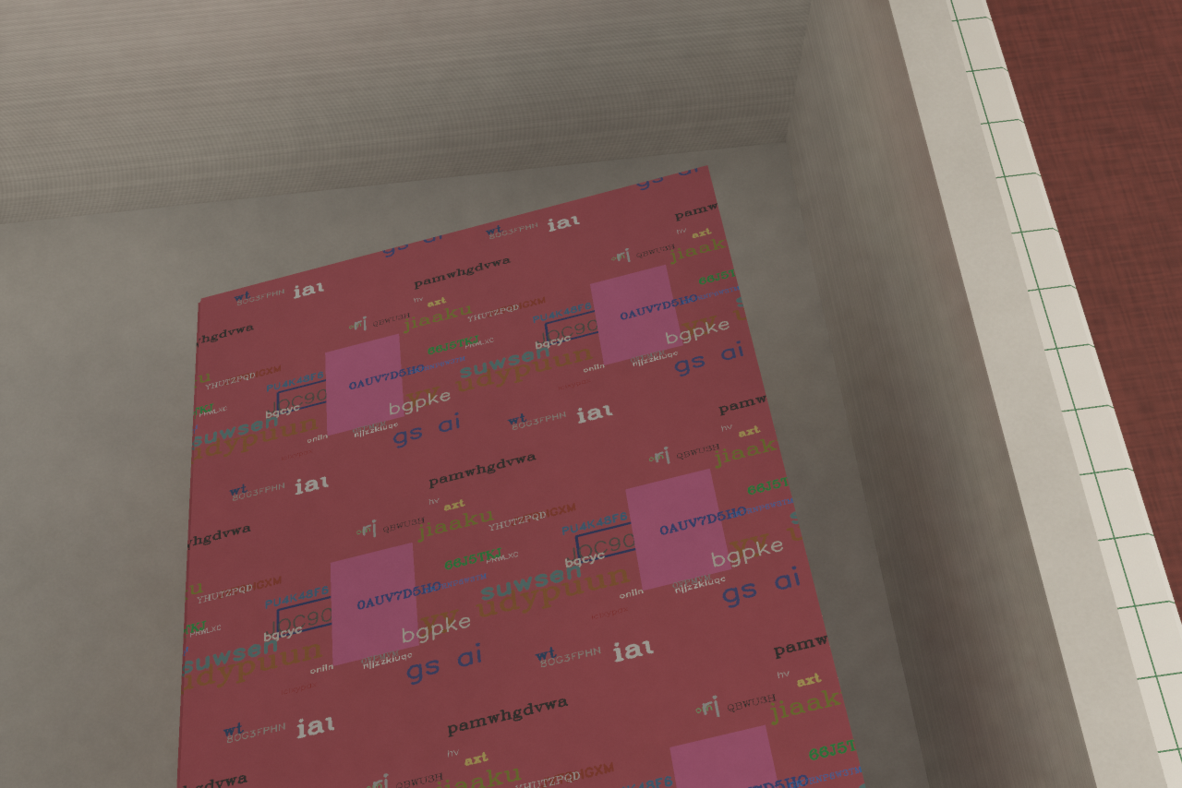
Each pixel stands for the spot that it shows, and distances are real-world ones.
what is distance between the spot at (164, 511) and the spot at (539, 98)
13.9cm

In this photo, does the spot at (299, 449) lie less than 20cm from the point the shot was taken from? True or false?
false

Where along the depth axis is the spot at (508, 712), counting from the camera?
33.8cm

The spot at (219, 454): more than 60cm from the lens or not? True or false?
false

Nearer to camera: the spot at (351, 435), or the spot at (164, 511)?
the spot at (351, 435)

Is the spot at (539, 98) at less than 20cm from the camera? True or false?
false

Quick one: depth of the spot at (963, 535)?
37.9cm

